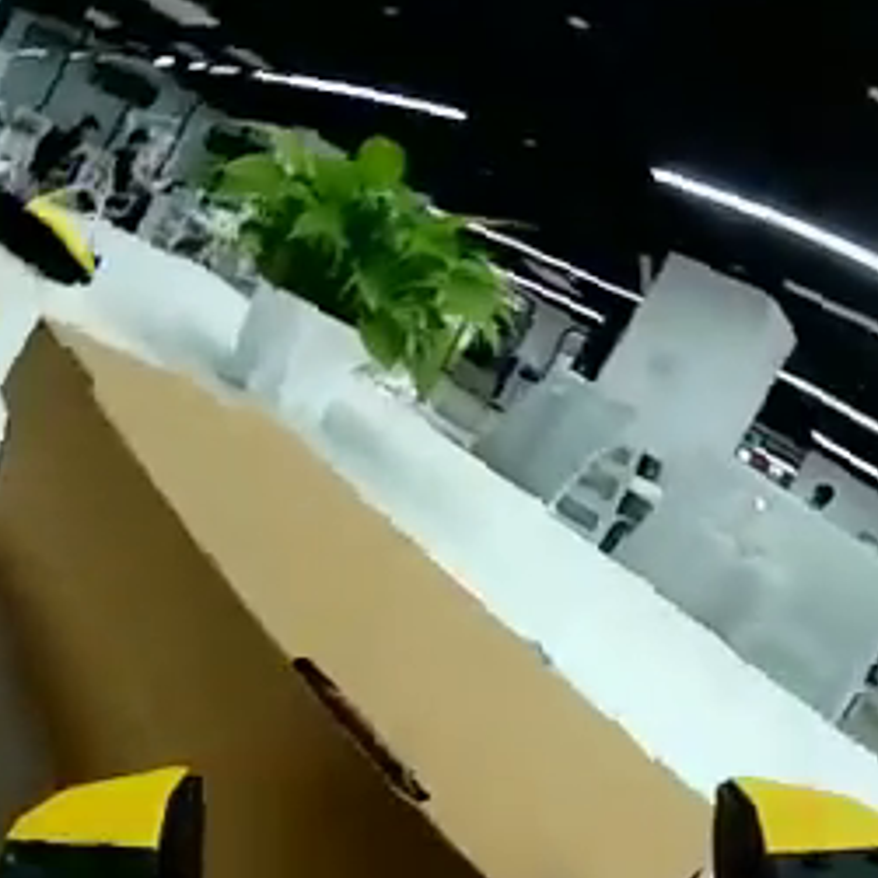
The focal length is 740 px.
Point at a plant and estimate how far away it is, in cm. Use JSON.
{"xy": [341, 232], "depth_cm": 75.4}
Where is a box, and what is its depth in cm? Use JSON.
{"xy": [449, 851], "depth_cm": 11.3}
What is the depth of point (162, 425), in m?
0.246
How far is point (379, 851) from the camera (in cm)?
12.1
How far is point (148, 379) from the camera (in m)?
0.291
